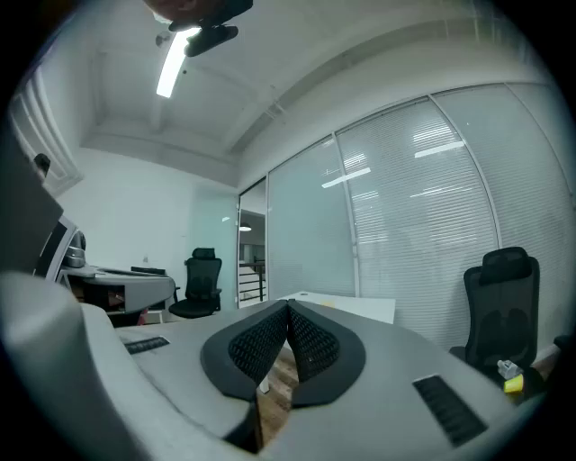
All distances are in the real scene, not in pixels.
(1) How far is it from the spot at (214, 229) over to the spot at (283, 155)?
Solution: about 1.58 meters
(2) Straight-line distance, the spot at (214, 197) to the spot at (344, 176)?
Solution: about 2.08 meters
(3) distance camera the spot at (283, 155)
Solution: about 1.76 meters
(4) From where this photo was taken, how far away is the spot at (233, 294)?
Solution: about 2.09 meters
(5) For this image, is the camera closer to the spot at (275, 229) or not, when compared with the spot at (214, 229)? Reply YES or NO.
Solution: YES
